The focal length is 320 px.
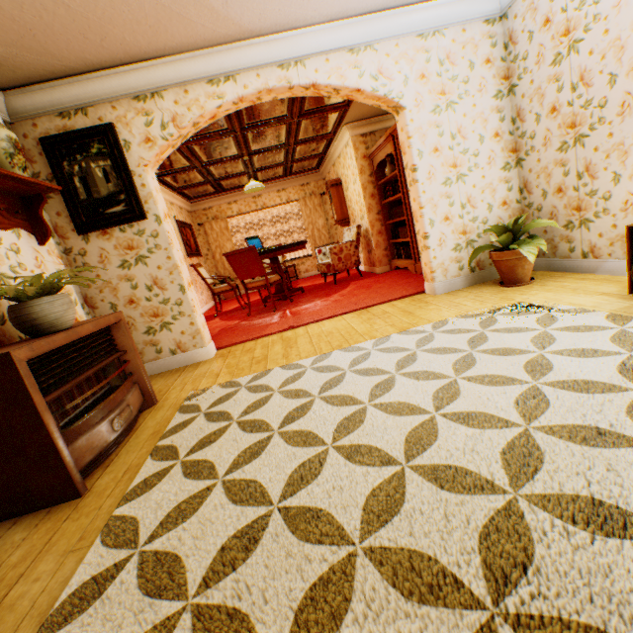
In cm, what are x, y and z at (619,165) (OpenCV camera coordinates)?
(274, -136, 286)

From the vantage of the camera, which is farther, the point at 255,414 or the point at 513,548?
the point at 255,414

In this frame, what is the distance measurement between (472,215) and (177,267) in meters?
3.70

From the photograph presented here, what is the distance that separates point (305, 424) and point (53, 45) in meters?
3.80

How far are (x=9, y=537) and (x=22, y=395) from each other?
2.37 feet

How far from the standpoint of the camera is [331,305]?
520 cm

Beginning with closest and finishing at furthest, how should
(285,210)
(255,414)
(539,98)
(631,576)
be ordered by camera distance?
(631,576), (255,414), (539,98), (285,210)

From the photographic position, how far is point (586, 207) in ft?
10.7

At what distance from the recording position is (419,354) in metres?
2.45

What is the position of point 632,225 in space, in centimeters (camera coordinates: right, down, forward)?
(245, -71, 245)

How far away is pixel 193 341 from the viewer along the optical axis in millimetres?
3910

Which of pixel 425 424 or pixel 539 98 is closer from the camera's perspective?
pixel 425 424

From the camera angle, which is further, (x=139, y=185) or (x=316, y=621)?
(x=139, y=185)

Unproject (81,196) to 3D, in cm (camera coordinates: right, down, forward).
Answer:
(-255, -131, 344)

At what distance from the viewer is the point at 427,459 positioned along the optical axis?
4.49 ft

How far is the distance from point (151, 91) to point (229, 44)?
3.12 feet

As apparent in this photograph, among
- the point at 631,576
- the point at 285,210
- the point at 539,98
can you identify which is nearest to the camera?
the point at 631,576

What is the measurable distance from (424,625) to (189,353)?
363 cm

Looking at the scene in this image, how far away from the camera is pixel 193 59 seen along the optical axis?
3.26 metres

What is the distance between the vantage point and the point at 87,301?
3670 millimetres

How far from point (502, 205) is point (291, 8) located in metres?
3.20

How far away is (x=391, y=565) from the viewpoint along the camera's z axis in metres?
0.99

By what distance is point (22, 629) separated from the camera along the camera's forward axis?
1.12m
